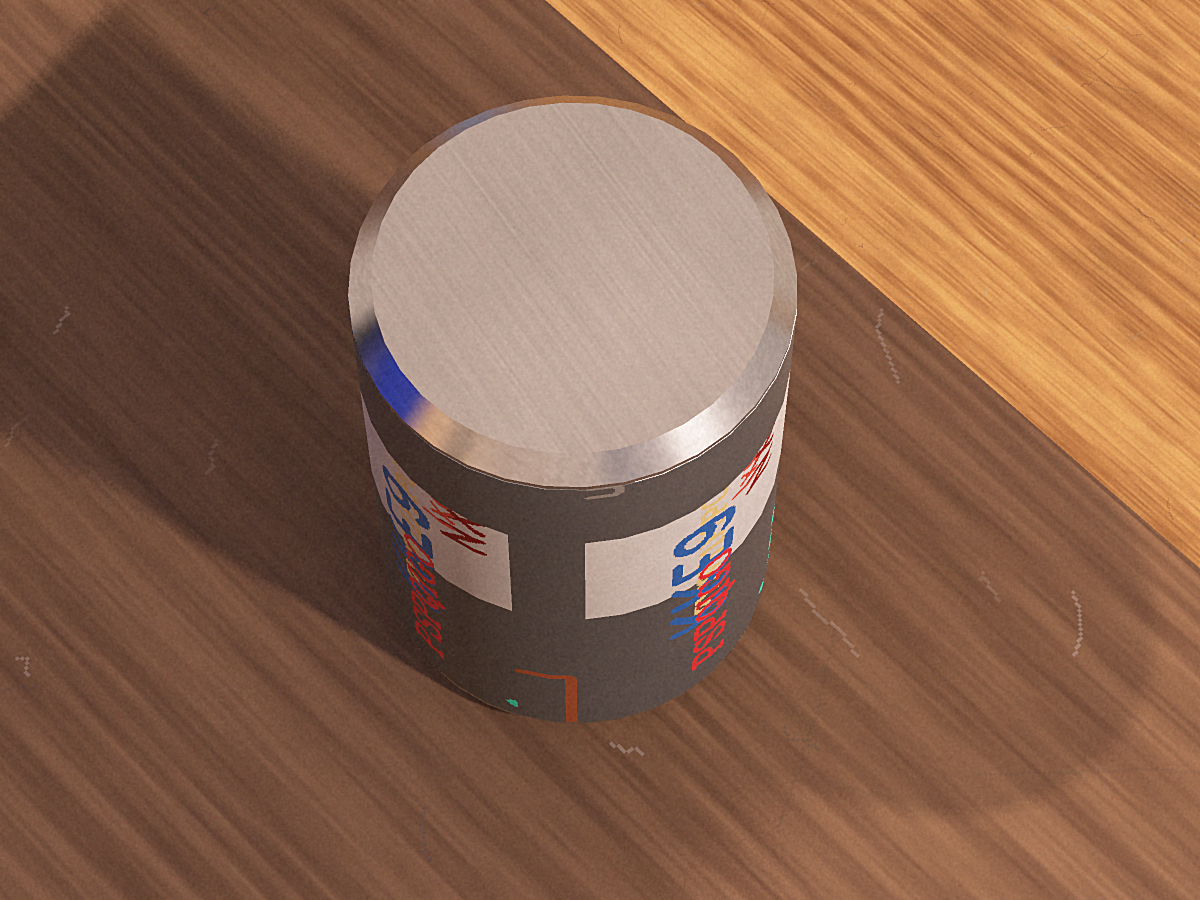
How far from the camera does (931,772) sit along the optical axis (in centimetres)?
60.1

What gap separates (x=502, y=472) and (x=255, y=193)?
167 mm

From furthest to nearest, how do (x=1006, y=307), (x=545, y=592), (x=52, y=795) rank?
(x=1006, y=307) → (x=52, y=795) → (x=545, y=592)

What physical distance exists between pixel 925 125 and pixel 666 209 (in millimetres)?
1087

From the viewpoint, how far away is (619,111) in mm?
537

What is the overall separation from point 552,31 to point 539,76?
12 mm

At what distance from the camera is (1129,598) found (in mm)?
617

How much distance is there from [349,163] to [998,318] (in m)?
0.920

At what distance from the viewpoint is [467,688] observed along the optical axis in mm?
602

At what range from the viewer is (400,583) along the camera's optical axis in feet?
1.935

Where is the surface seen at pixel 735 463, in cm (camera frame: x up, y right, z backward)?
(-0.2, 2.2, -52.8)

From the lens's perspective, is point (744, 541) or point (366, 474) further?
point (366, 474)

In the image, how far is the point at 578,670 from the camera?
22.75 inches

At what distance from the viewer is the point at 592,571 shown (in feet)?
1.769

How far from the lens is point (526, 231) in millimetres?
526

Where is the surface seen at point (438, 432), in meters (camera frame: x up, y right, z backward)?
(0.003, -0.026, -0.512)

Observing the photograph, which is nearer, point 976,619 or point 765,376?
point 765,376
